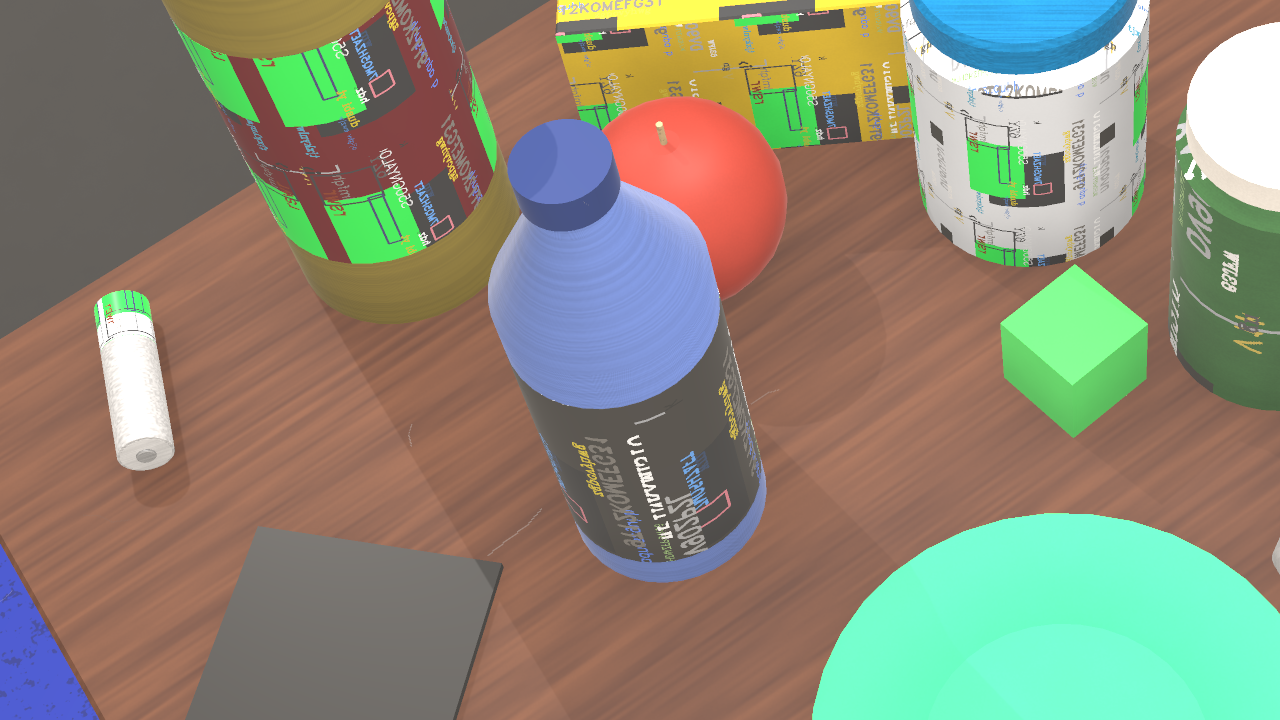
Depth estimate for the battery at (x=133, y=381), please.
Answer:
0.826 meters
Along the viewing direction, how far away is the cube at (x=1074, y=350)?
Answer:
0.748 meters
Say which is nearer to the lens: the bottle at (x=625, y=361) or pixel (x=418, y=694).
Answer:
the bottle at (x=625, y=361)
